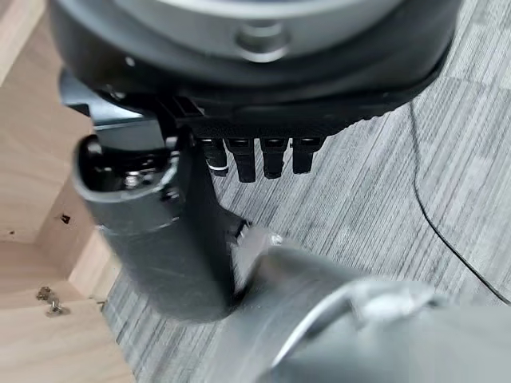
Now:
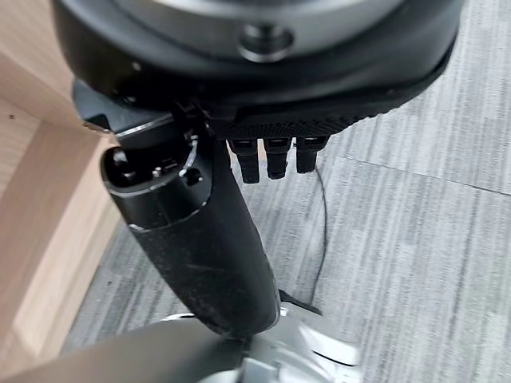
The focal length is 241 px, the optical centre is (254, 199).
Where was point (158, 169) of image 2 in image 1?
moved
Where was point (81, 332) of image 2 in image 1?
hidden
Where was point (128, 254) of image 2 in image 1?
hidden
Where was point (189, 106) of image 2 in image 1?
on the gripper
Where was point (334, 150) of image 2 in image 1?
hidden
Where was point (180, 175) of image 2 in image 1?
moved
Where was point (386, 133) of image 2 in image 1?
[468, 44]
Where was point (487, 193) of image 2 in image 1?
out of view
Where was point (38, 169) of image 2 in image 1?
hidden
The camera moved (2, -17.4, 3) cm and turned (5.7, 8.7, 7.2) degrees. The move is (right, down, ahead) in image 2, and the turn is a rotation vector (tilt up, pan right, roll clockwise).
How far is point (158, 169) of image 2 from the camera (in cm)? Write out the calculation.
Match in image 1: it moved, so can't triangulate
Depth by eye ≈ 6.5 cm
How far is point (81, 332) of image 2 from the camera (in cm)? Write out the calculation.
Match in image 1: hidden, so can't triangulate
Depth by eye ≈ 59.5 cm
